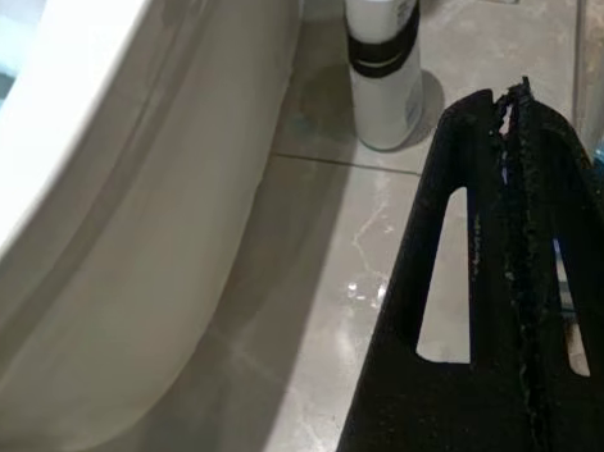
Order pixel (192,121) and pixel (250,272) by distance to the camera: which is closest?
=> pixel (192,121)
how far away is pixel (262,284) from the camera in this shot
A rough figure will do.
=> 800 millimetres
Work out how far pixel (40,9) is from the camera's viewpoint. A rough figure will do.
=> 586 millimetres
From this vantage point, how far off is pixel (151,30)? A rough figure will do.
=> 443 millimetres
